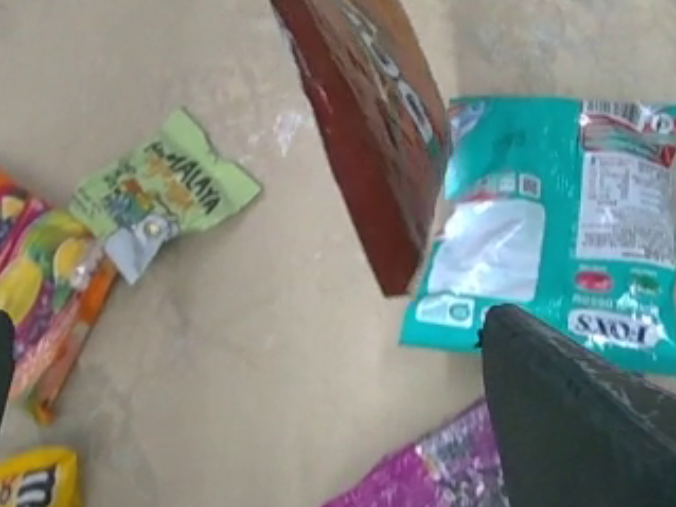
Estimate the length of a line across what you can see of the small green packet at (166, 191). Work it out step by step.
Real span ~ 9.4 cm
Edge pixels: (101, 240), (216, 154)
Span in the image = sqrt((216 - 101)**2 + (240 - 154)**2) = 144 px
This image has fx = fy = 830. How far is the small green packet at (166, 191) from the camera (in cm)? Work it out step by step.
Distance from the camera = focal length * real span / span in the image = 830 * 9.4 / 144 = 54.2 cm
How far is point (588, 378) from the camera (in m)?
0.11
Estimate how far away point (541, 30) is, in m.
0.51
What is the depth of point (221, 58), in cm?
56.8
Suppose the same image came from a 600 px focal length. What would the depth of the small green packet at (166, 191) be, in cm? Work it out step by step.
Distance from the camera = focal length * real span / span in the image = 600 * 9.4 / 144 = 39.2 cm
